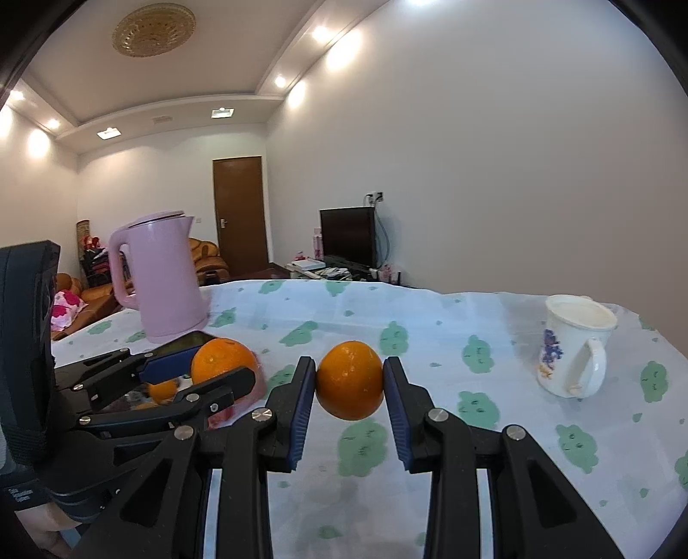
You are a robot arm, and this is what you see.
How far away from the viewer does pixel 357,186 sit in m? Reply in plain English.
Depth: 2.04 m.
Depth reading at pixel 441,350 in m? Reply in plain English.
Its depth is about 0.34 m.
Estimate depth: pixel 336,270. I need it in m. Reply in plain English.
Pixel 336,270 sits about 2.15 m away.
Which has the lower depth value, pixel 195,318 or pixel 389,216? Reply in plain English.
Going with pixel 195,318.
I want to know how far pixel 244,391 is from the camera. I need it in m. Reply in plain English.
Approximately 0.14 m.
